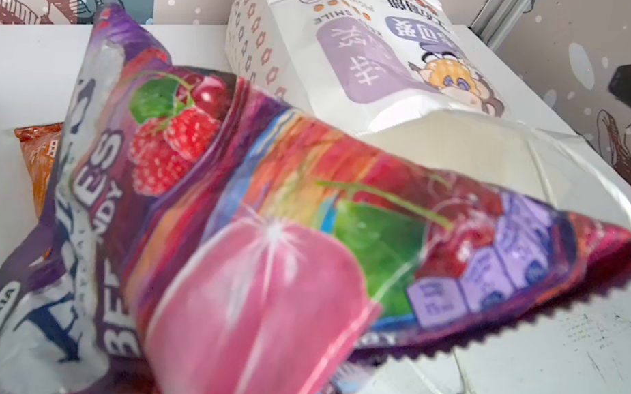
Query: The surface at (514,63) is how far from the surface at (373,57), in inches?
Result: 22.8 in.
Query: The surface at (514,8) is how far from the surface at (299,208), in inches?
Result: 32.0 in.
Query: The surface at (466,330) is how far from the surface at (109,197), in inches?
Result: 2.8 in.
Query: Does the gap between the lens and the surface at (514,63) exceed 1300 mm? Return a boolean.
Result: False
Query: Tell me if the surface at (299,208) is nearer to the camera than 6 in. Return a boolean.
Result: True
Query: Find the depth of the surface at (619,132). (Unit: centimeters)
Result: 70.6 cm.
